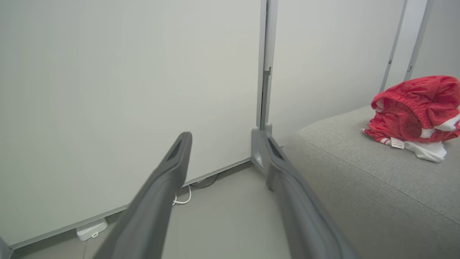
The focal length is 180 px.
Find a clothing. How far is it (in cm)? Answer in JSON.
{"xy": [413, 109], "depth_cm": 37.4}
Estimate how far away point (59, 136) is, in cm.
47.1
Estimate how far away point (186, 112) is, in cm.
63.1
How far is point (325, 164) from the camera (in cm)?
44.9
